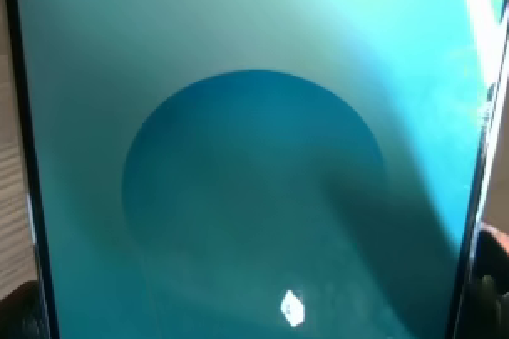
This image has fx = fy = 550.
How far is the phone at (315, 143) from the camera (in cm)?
7.9
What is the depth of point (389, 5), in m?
0.073
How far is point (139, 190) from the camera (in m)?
0.082
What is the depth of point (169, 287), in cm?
8.7
